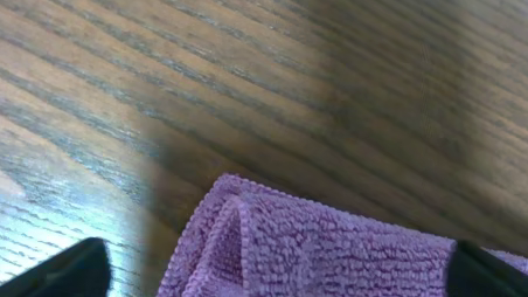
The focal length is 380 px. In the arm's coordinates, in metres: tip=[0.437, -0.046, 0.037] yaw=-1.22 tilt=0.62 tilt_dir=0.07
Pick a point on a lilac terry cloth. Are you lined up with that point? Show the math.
Lilac terry cloth: pixel (345, 282)
Going straight down, the gripper lands at: (261, 249)
Offset right in the image ≈ 0.028 m
Offset up in the image ≈ -0.013 m
Image right, in the arm's axes = (cos(yaw), sin(yaw)) = (cos(-1.22), sin(-1.22)) = (0.344, -0.939)
Image up, in the arm's axes = (-sin(yaw), cos(yaw)) = (0.939, 0.344)
Move = offset right * image right + offset up * image up = 0.028 * (0.344, -0.939) + (-0.013) * (0.939, 0.344) = (-0.003, -0.031) m
New position = tip + move = (0.437, -0.046) + (-0.003, -0.031) = (0.434, -0.077) m
Length of the move = sqrt((-0.003)^2 + (-0.031)^2) = 0.031 m
Lined up (within 0.02 m)? 0.031 >= 0.02, so no
